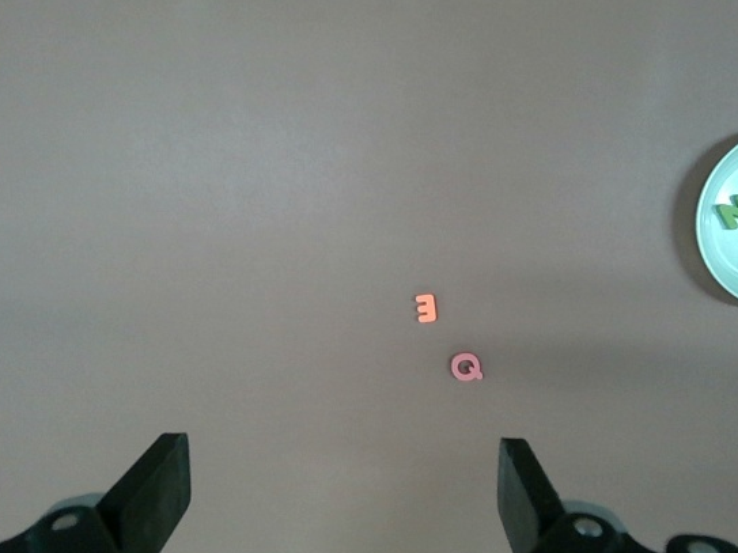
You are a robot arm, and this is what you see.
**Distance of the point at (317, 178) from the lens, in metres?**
approx. 0.602 metres

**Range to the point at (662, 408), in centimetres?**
approx. 60.3 centimetres

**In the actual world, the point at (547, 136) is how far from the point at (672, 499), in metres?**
approx. 0.449 metres

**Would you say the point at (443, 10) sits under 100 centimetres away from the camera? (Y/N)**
Y

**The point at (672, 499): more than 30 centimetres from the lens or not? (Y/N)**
Y

